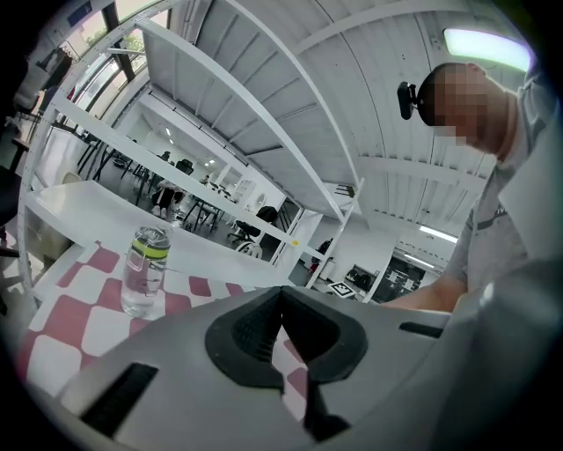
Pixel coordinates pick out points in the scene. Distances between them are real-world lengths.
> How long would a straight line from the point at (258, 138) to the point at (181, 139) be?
562 centimeters
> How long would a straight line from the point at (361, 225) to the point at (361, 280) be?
195 centimeters
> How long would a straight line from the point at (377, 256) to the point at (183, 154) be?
809 centimeters
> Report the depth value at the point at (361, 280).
373 centimeters
